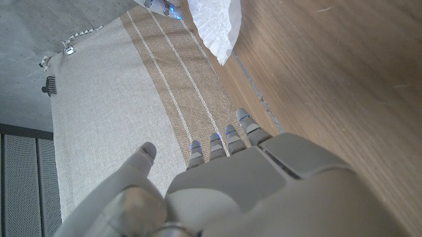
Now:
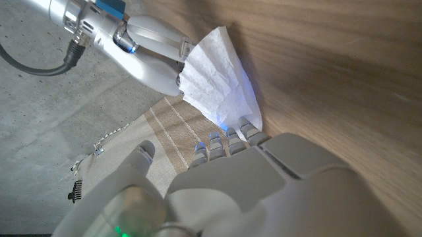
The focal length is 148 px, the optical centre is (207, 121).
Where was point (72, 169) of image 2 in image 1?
[41, 64]
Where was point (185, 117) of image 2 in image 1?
[165, 29]
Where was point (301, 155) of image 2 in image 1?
on the gripper
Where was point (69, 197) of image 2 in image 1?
[43, 91]
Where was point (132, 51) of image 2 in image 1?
out of view
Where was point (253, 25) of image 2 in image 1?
out of view
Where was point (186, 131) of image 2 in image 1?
[166, 45]
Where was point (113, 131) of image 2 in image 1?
[85, 31]
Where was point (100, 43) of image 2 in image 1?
out of view
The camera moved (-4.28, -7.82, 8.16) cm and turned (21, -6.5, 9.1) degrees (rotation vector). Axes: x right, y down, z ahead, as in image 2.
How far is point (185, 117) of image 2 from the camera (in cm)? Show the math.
Match in image 1: (165, 29)
Lens distortion: small, but non-square pixels can throw off triangulation
Depth by eye ≈ 78.9 cm
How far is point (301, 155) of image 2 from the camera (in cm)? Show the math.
Match in image 1: it moves with the camera, so can't triangulate
Depth by eye ≈ 6.1 cm
